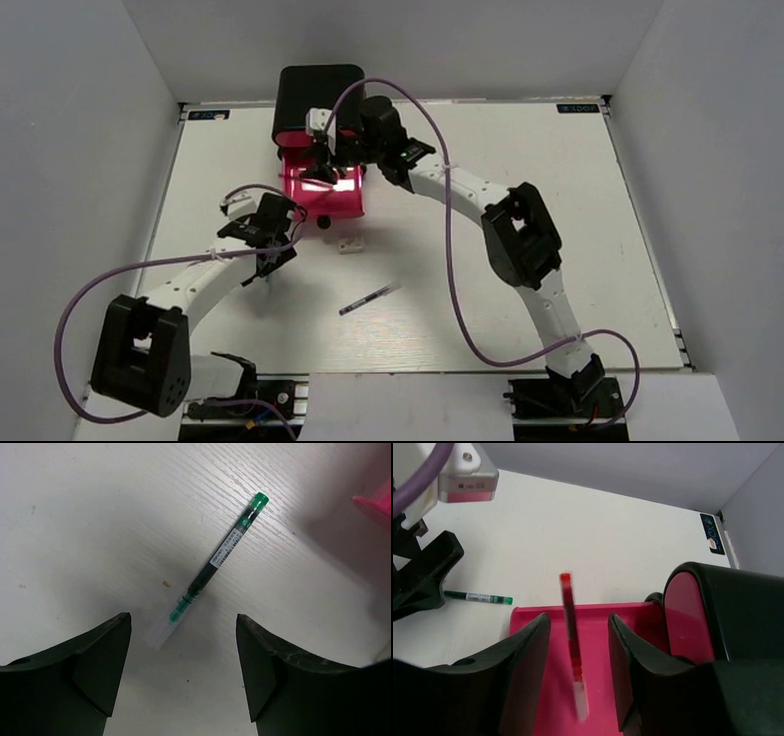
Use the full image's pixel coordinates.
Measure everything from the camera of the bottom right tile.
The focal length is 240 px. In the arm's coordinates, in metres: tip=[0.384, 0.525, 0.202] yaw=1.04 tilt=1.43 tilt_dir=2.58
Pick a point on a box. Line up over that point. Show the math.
Box: pixel (741, 614)
Going straight down, the gripper lands at: (552, 667)
Offset right in the picture ≈ 0.122 m
Offset up in the picture ≈ 0.016 m
Picture right, in the arm's axes = (cos(yaw), sin(yaw)) = (cos(1.04), sin(1.04)) = (0.506, 0.862)
Picture up, in the arm's axes = (-sin(yaw), cos(yaw)) = (-0.862, 0.506)
Move = offset right × picture right + offset up × picture up = 0.122 × (0.506, 0.862) + 0.016 × (-0.862, 0.506) = (0.048, 0.113) m
Target = tip + move = (0.384, 0.525) + (0.048, 0.113) = (0.432, 0.638) m
Length of the move = √(0.048² + 0.113²) = 0.123 m
Lined up already (within 0.02 m)? 0.123 ≥ 0.02, so no
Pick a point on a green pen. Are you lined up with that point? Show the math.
Green pen: pixel (478, 598)
Going straight down, the gripper lands at: (552, 667)
Offset right in the picture ≈ -0.102 m
Offset up in the picture ≈ 0.094 m
Picture right, in the arm's axes = (cos(yaw), sin(yaw)) = (cos(1.04), sin(1.04)) = (0.506, 0.862)
Picture up, in the arm's axes = (-sin(yaw), cos(yaw)) = (-0.862, 0.506)
Move = offset right × picture right + offset up × picture up = -0.102 × (0.506, 0.862) + 0.094 × (-0.862, 0.506) = (-0.133, -0.040) m
Target = tip + move = (0.384, 0.525) + (-0.133, -0.040) = (0.251, 0.485) m
Length of the move = √((-0.133)² + (-0.040)²) = 0.139 m
Lined up (within 0.02 m)? 0.139 ≥ 0.02, so no
